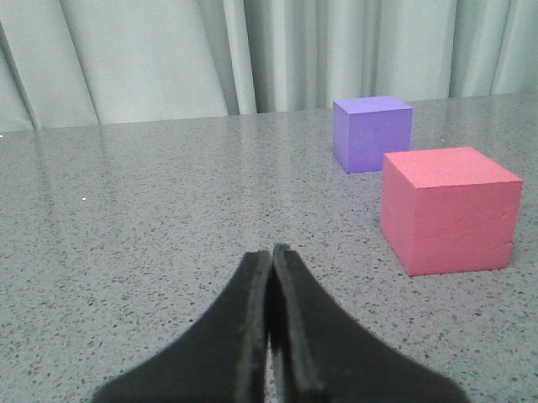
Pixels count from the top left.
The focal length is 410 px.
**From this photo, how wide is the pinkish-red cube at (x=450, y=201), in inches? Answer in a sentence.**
The pinkish-red cube at (x=450, y=201) is approximately 3 in in width.

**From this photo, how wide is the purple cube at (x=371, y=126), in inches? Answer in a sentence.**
The purple cube at (x=371, y=126) is approximately 3 in in width.

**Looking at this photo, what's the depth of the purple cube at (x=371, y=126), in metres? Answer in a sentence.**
Seen from the camera, the purple cube at (x=371, y=126) lies at a depth of 0.38 m.

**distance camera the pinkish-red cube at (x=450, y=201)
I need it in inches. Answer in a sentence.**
The distance from the camera to the pinkish-red cube at (x=450, y=201) is 9 in.

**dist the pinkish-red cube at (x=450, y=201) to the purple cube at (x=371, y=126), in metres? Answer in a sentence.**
The straight-line distance between the pinkish-red cube at (x=450, y=201) and the purple cube at (x=371, y=126) is 0.17 m.

